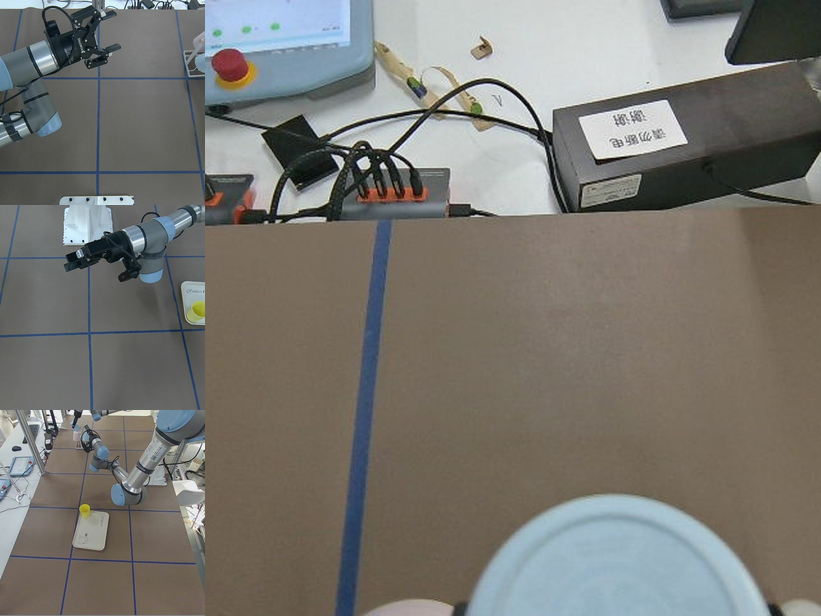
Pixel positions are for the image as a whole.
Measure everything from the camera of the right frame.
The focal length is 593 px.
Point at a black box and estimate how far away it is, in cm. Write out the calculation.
Position in the image: (690, 135)
Opposite edges: (685, 84), (708, 198)
Apparent size = sqrt((708 - 685)^2 + (198 - 84)^2) = 116 px
Actual size ≈ 10.0 cm
Distance = focal length * actual size / apparent size = 593 * 10.0 / 116 = 51.1 cm
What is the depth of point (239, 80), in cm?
54.8
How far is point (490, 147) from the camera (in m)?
0.563
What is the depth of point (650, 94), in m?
0.509
